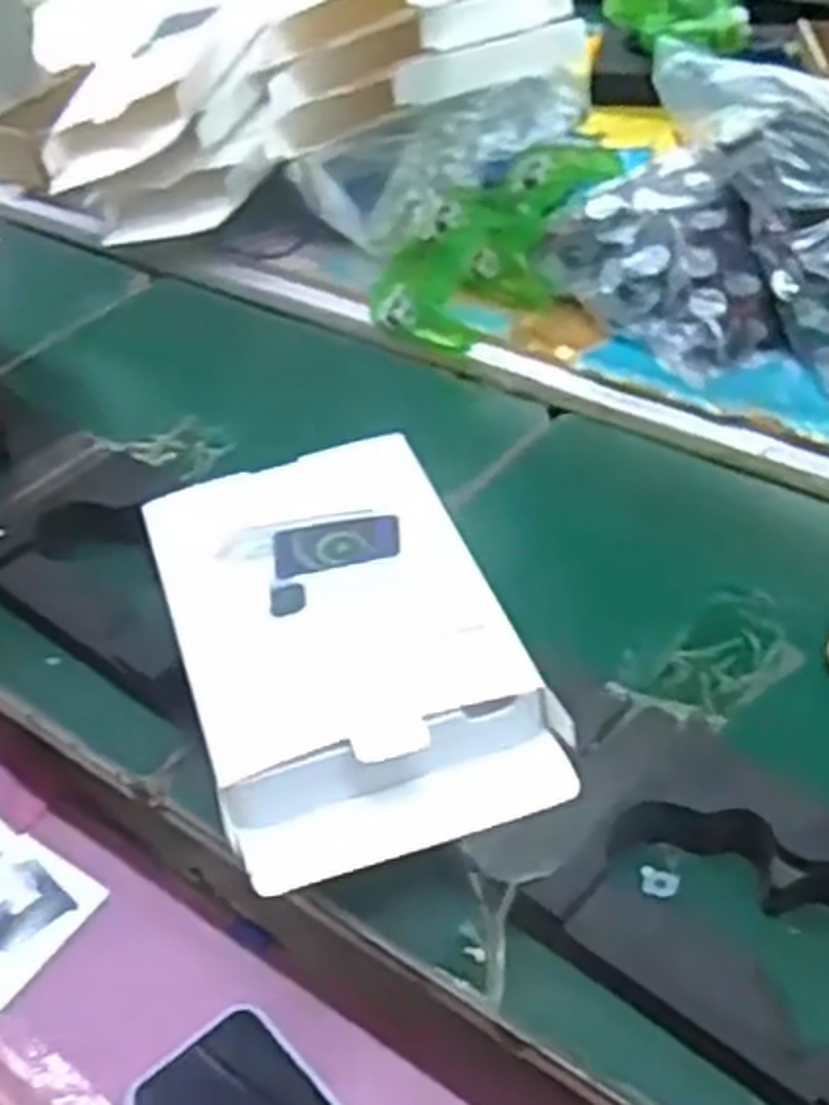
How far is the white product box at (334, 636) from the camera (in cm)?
62.7
